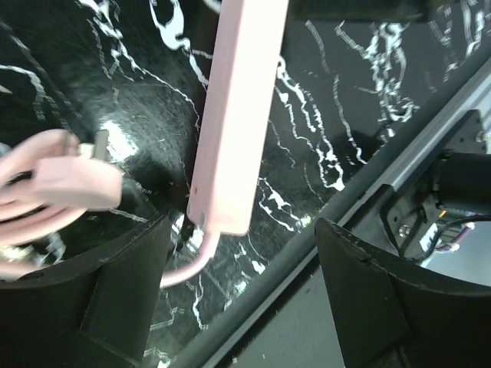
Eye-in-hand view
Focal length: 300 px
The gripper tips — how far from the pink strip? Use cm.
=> It's 6.3 centimeters.
